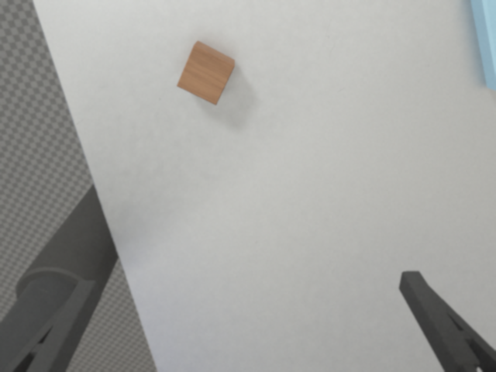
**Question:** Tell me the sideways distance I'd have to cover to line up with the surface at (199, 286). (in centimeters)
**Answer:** 5.5 cm to the left

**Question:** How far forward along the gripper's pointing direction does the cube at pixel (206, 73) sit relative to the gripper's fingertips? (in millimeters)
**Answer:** 219 mm

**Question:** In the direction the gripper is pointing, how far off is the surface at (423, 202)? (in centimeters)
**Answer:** 25.9 cm

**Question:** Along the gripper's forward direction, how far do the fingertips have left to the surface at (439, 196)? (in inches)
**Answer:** 10.2 in

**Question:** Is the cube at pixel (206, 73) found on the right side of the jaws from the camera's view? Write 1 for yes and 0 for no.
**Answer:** 0

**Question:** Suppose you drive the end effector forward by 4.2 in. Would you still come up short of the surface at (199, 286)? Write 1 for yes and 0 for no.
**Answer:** 1

